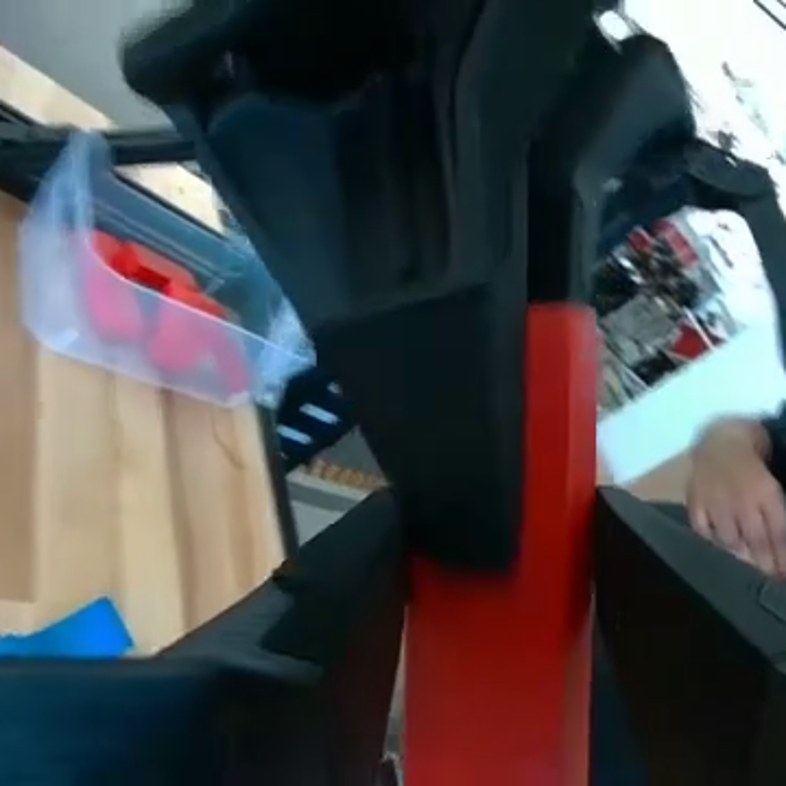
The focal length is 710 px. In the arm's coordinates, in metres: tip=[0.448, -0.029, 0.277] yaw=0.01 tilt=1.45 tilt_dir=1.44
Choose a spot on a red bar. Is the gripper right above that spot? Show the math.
Red bar: pixel (564, 415)
Where the gripper would land: left of the image
Offset right in the image ≈ -0.014 m (measured in the arm's xy plane; from this camera angle, the point appears right of the landing spot)
Offset up in the image ≈ -0.006 m
Image right, in the arm's axes = (cos(yaw), sin(yaw)) = (cos(0.01), sin(0.01)) = (1.000, 0.010)
Image up, in the arm's axes = (-sin(yaw), cos(yaw)) = (-0.010, 1.000)
Move = offset right × image right + offset up × image up = -0.014 × (1.000, 0.010) + (-0.006) × (-0.010, 1.000) = (-0.014, -0.006) m
Target = tip + move = (0.448, -0.029) + (-0.014, -0.006) = (0.434, -0.035) m
Distance to move = √((-0.014)² + (-0.006)²) = 0.015 m
Lined up (within 0.02 m)? 0.015 < 0.02, so yes
